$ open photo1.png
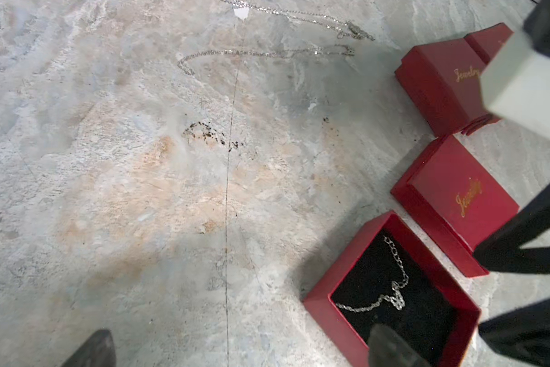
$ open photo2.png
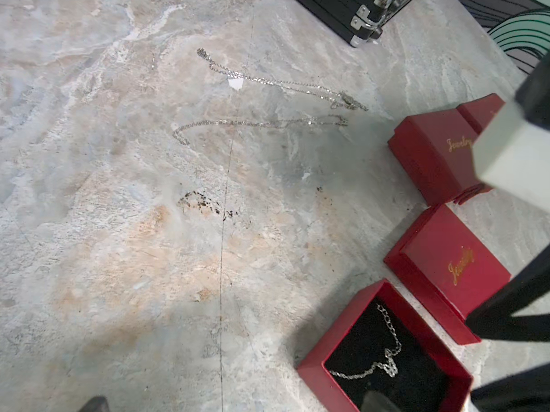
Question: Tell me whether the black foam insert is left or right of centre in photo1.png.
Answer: right

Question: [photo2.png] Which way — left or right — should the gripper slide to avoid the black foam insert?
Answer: left

